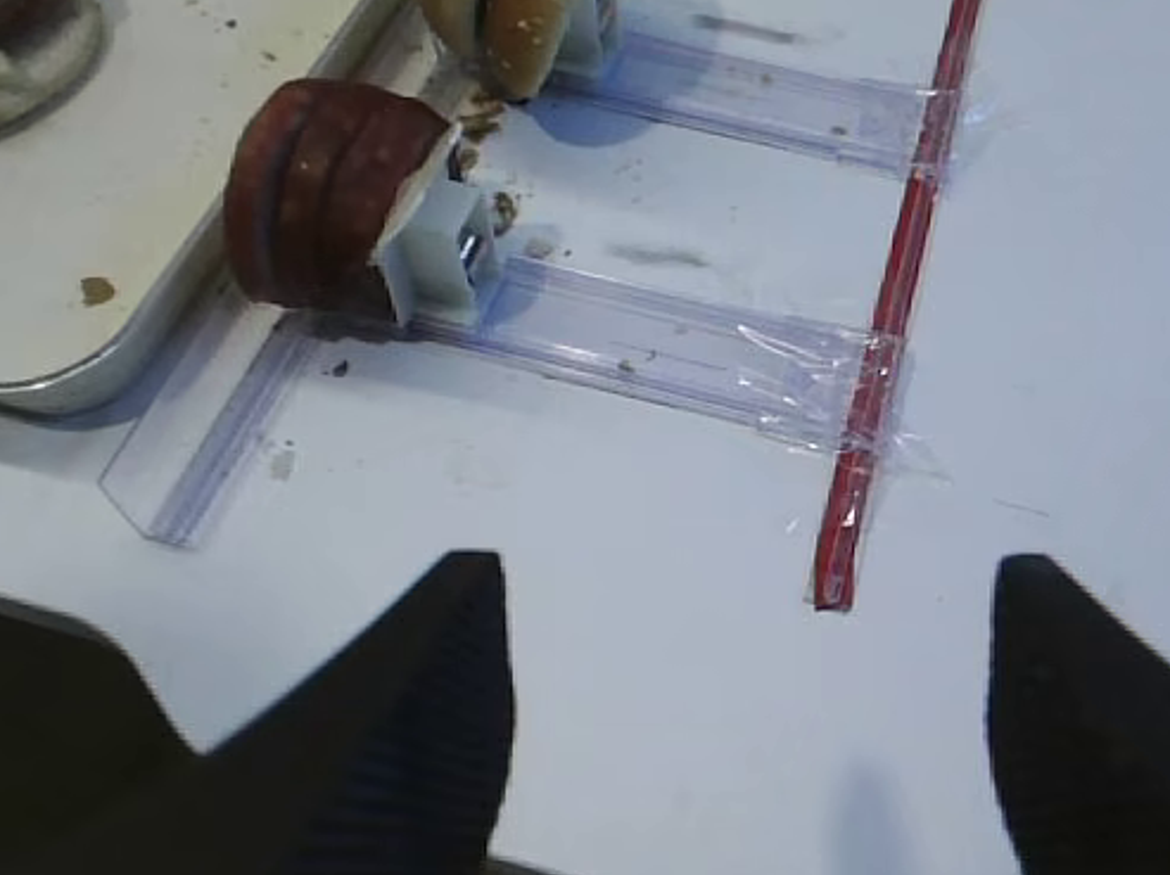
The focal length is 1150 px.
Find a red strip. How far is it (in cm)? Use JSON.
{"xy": [917, 205], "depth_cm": 36.3}
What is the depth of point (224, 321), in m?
0.319
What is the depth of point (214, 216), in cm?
31.3
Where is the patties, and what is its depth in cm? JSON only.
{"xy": [328, 221], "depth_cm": 28.0}
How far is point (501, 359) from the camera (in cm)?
31.8
